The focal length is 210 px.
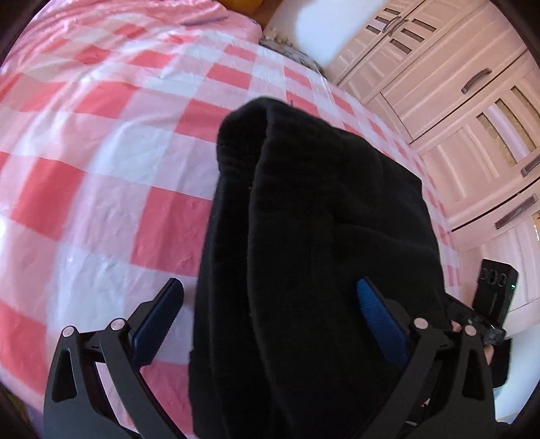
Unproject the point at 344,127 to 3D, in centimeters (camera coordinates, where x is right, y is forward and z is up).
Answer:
(12.3, 30.5, 15.7)

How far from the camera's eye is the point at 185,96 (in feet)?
0.568

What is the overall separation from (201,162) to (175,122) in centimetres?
5.0

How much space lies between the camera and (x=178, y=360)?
0.097 metres

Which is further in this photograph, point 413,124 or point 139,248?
point 413,124

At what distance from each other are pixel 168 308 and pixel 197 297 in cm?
2.7

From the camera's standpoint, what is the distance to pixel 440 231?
419 millimetres

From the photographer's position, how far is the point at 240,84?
0.733 feet

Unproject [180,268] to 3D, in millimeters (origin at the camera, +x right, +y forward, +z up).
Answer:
(-56, 122, -29)

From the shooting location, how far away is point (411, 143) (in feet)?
2.246

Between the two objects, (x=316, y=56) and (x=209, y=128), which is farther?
(x=316, y=56)

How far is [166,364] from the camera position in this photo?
0.092 meters

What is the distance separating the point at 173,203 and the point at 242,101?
15.3 cm

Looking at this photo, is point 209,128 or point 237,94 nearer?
point 209,128

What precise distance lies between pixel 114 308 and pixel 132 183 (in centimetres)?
8.5

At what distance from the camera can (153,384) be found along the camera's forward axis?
8.2 cm

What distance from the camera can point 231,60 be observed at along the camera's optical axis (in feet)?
0.799
